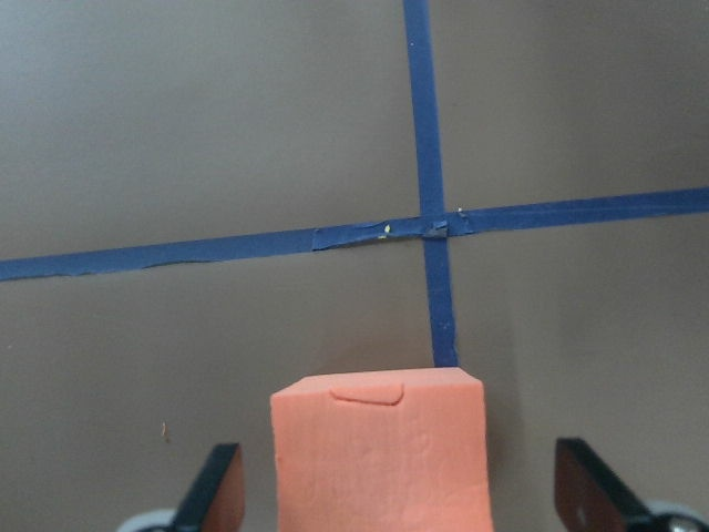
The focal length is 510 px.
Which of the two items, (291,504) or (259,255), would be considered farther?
(259,255)

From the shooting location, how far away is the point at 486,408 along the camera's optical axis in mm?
201

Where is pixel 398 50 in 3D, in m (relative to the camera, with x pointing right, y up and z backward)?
(0.018, 0.092, -0.216)

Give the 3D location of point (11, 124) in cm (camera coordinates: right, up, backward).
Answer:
(-15.3, 6.4, -22.7)

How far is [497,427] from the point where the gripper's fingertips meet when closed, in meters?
0.059

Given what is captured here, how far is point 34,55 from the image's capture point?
9.03 inches

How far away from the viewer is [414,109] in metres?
0.214

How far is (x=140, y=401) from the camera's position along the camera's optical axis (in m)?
0.212

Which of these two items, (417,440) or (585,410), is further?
(585,410)

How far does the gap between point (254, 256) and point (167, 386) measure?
0.064 m

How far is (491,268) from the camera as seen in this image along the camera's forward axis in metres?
0.206

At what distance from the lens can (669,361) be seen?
0.648ft

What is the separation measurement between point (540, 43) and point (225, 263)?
15.9 centimetres

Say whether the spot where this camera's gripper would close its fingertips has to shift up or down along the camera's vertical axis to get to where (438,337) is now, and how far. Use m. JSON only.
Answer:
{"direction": "up", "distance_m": 0.030}

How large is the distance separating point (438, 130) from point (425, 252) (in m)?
0.051

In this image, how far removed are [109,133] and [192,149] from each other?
38mm

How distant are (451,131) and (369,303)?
78 millimetres

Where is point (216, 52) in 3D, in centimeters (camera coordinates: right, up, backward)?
(-6.0, 9.3, -22.3)

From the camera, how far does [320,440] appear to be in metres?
0.146

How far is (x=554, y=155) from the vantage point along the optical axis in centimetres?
20.7

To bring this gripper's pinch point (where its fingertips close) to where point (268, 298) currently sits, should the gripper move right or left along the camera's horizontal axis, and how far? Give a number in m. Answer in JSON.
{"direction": "left", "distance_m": 0.048}

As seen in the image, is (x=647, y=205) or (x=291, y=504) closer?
(x=291, y=504)

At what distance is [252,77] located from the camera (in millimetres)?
220

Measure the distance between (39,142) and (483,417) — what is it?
216mm

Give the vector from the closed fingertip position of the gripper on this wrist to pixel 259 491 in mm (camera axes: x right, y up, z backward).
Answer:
(-51, -32, -45)
